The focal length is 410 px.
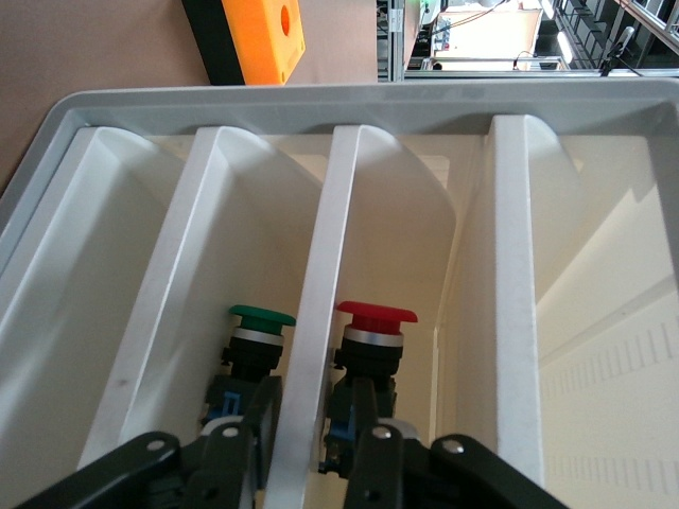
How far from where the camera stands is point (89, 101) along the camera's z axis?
0.202 m

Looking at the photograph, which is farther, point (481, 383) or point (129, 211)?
point (129, 211)

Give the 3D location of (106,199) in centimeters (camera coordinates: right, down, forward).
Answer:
(-12.3, -3.1, 21.3)

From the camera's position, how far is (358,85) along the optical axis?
0.179 meters

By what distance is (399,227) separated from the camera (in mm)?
241

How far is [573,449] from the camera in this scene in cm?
23.1

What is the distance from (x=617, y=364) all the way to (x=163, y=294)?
0.202 m

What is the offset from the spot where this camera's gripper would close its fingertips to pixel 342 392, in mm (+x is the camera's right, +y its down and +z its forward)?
(10, -1, 23)

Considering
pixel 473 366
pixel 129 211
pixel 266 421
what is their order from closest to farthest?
1. pixel 266 421
2. pixel 473 366
3. pixel 129 211

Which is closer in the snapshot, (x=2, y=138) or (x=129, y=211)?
(x=2, y=138)

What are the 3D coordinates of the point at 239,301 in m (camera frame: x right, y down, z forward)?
(-0.060, 0.025, 0.236)

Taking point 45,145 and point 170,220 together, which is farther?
point 45,145

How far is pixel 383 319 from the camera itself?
0.190 metres

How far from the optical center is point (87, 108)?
201mm

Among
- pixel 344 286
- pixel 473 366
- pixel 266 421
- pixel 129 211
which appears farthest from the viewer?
pixel 129 211

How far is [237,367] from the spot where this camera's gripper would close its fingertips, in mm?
72

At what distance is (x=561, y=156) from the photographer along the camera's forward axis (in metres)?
0.180

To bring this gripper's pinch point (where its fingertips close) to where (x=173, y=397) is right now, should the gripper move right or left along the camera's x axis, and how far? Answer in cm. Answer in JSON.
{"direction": "left", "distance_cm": 6.4}

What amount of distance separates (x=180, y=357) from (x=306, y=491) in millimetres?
85

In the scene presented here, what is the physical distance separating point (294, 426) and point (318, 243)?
0.068 meters

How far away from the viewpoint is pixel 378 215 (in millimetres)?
228

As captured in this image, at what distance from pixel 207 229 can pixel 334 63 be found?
0.613 meters

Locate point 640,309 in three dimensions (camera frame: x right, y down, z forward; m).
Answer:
(0.126, 0.021, 0.173)

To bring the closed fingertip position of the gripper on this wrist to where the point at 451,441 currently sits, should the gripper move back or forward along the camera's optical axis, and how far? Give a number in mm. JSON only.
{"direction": "back", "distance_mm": 52}

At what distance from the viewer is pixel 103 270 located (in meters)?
0.213

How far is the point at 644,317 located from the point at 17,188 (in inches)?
11.04

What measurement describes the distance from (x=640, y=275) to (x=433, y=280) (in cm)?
14.3
